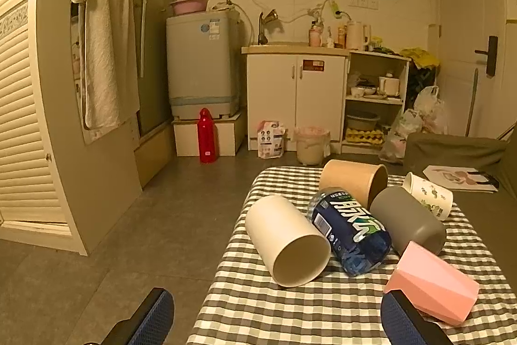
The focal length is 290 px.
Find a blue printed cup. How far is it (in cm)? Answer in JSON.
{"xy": [352, 228], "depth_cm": 30.7}
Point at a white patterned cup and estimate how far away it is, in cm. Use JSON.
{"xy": [428, 195], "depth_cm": 40.6}
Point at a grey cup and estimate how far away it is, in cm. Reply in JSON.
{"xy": [410, 218], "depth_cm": 32.9}
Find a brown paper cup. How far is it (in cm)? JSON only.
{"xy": [352, 179], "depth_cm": 40.8}
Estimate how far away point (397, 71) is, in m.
1.92
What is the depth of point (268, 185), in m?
0.53
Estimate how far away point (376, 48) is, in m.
1.89
